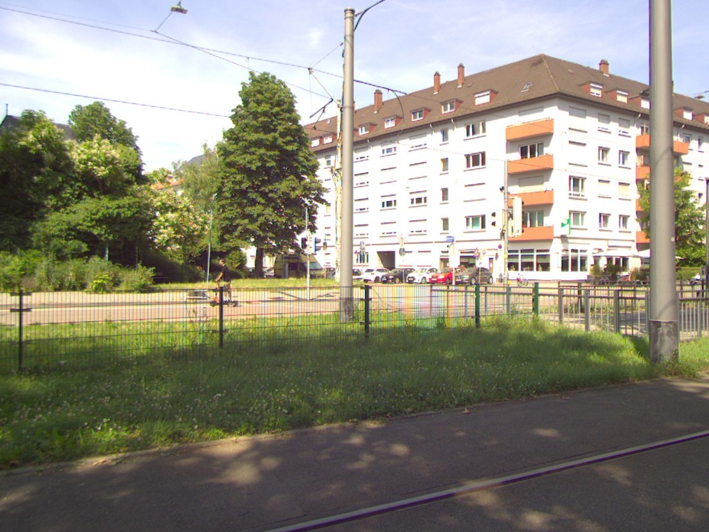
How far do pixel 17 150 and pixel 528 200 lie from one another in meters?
38.3

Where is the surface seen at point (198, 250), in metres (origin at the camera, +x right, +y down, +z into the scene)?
(-12.29, -1.12, 42.71)

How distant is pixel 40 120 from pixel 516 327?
98.2 ft

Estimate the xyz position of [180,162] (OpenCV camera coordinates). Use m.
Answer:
(-18.45, -10.57, 57.61)

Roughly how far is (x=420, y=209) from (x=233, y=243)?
1995cm

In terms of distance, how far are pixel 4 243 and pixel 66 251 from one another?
3726mm

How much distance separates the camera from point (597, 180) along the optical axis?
49.5 metres

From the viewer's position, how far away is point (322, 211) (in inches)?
2673

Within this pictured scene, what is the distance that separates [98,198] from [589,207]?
1563 inches

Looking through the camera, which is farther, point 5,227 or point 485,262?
point 485,262

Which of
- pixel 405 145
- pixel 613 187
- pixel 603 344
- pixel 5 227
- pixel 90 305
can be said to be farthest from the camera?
pixel 405 145

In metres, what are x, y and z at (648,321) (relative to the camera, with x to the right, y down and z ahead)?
(4.12, 0.75, 7.77)

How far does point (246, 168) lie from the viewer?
4378 centimetres

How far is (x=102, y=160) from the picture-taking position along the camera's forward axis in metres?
31.1

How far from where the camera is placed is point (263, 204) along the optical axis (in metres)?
41.6

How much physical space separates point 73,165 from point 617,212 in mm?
45197

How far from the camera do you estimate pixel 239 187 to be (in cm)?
4182

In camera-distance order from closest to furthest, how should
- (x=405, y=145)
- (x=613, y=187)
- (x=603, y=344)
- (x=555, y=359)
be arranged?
1. (x=555, y=359)
2. (x=603, y=344)
3. (x=613, y=187)
4. (x=405, y=145)

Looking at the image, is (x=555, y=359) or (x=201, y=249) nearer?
(x=555, y=359)

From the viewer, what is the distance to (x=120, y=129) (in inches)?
2722

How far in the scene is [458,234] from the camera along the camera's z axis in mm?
53150

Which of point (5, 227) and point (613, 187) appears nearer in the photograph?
point (5, 227)

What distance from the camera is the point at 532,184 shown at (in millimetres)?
47519
